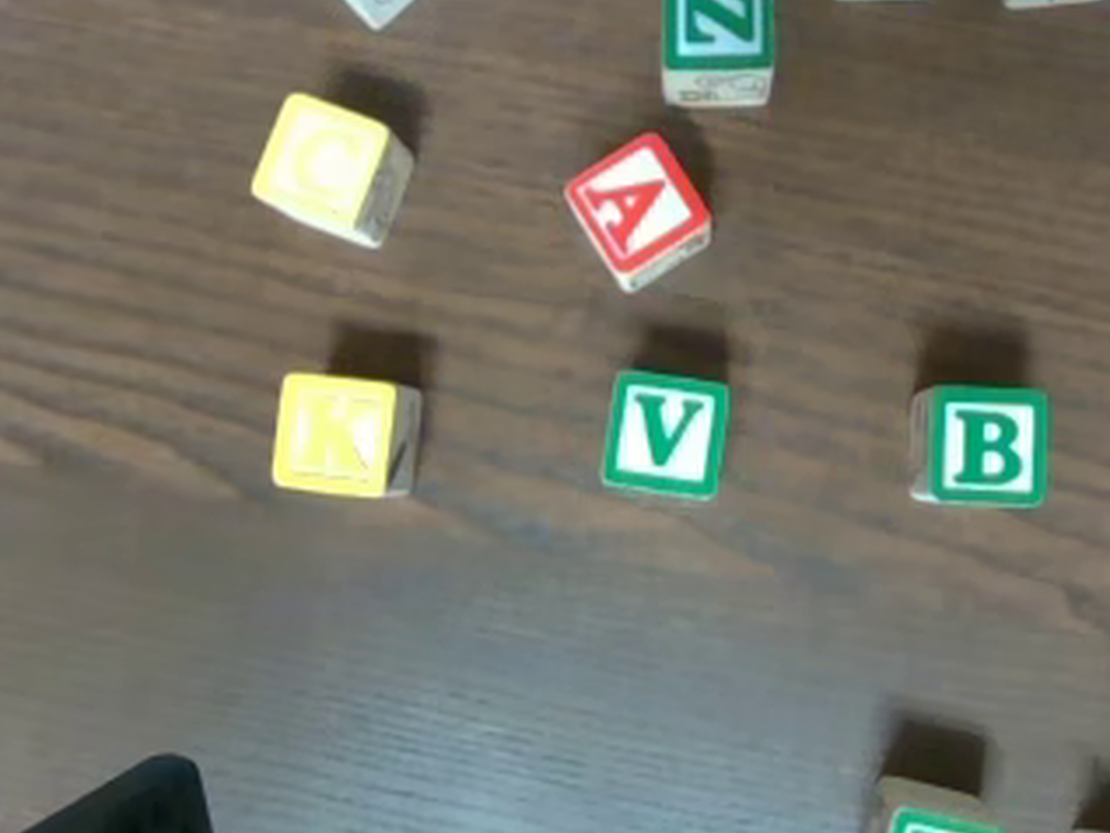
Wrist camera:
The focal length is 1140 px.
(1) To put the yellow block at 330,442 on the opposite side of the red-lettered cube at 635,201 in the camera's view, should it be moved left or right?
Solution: right
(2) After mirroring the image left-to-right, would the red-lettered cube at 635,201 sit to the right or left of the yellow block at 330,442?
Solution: left
